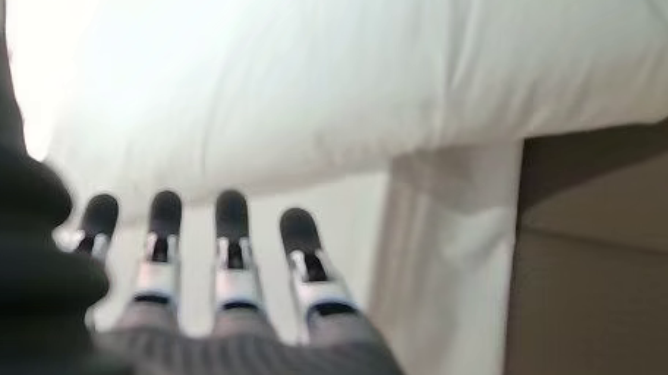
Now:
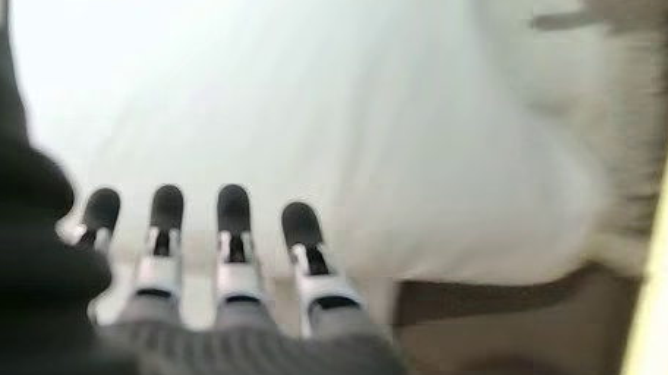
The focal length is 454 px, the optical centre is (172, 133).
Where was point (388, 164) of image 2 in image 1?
[490, 26]
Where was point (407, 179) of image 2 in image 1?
[512, 35]
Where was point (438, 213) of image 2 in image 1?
[551, 61]
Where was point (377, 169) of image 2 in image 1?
[478, 33]
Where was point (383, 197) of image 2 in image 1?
[489, 57]
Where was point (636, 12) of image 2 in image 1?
out of view
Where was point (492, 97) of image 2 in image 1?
out of view
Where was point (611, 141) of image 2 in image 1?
out of view
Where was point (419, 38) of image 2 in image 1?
out of view
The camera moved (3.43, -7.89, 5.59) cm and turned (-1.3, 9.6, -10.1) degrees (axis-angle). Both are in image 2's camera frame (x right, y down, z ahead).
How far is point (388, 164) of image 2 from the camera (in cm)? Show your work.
Match in image 1: (490, 26)
Lens distortion: too large to triangulate
Depth by eye ≈ 35.6 cm
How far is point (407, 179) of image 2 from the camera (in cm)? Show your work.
Match in image 1: (512, 35)
Lens distortion: too large to triangulate
Depth by eye ≈ 35.3 cm
